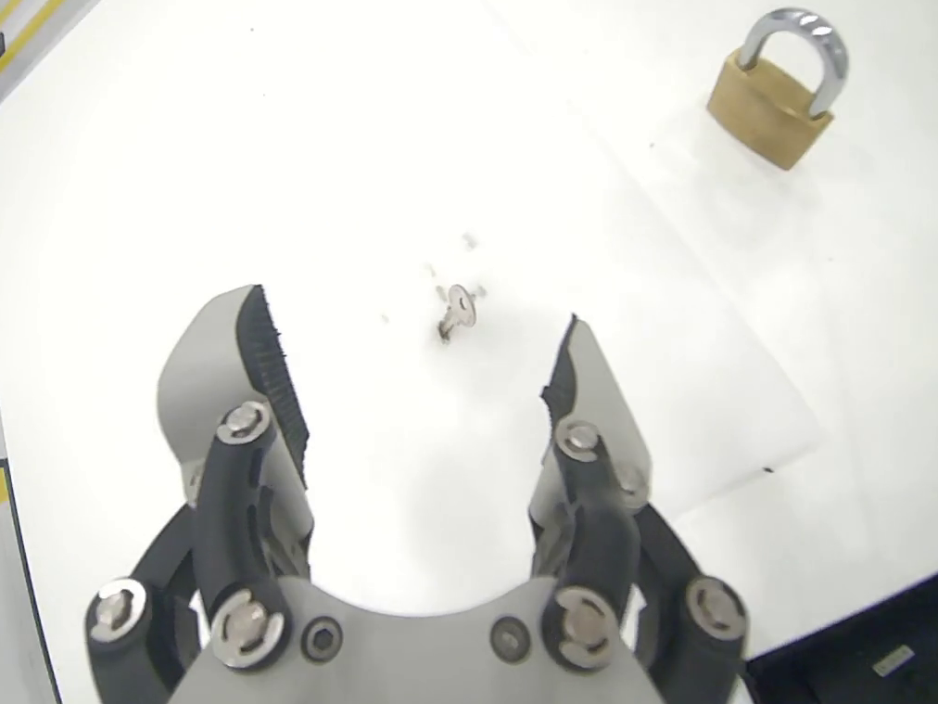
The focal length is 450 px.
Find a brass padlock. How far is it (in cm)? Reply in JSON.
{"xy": [757, 99], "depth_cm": 16.6}
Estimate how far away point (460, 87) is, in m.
0.238
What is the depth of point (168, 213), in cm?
29.4
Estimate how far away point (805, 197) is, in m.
0.180
